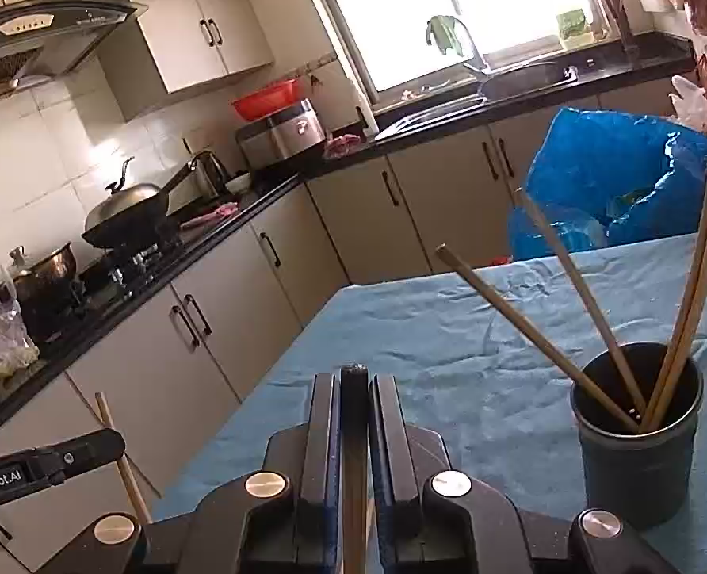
- 3D dist the surface at (604,463) to the surface at (163,419): 113.2 centimeters
- range to the surface at (163,419): 114.9 centimeters
- spatial distance the surface at (69,223) to the surface at (412,295): 138.0 centimeters
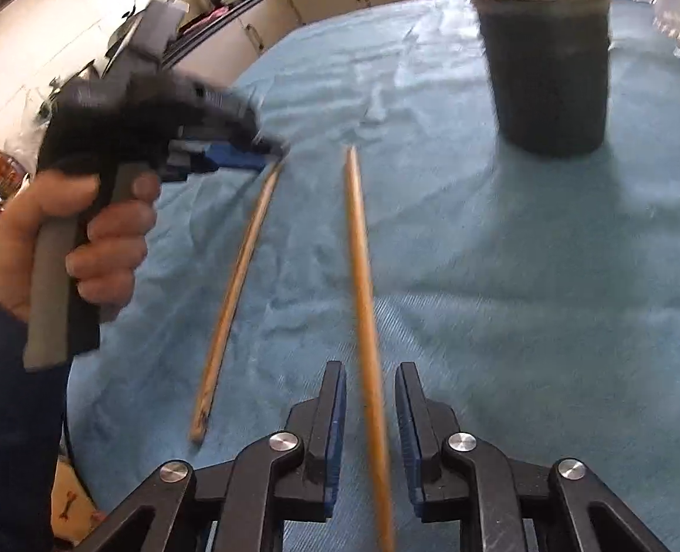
- 3D dist the surface at (239,513) to the surface at (501,346): 11.6 centimeters
- range to the surface at (672,223): 12.0 centimeters
- spatial distance the surface at (120,332) to the surface at (440,191): 25.8 centimeters
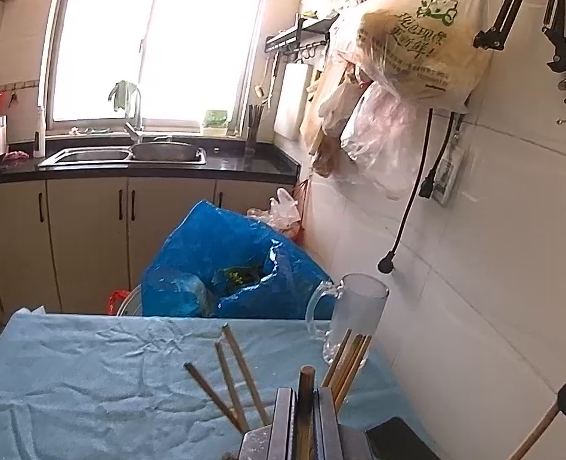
- 3D dist the surface at (97,62) to the surface at (349,229): 171.3 centimeters
- range to the surface at (349,229): 106.6 centimeters
- spatial distance the surface at (180,5) to the surface at (19,142): 113.9 centimeters
